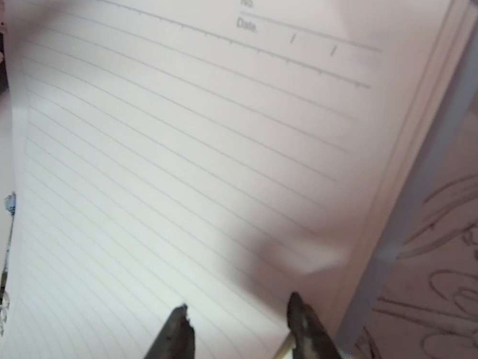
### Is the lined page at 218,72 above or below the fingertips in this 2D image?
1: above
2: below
1: above

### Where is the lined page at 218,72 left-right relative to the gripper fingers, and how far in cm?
left 0.8 cm

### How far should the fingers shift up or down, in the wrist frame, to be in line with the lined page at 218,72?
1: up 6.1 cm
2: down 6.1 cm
1: up 6.1 cm

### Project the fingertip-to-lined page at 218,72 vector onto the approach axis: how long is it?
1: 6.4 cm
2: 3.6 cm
2: 3.6 cm

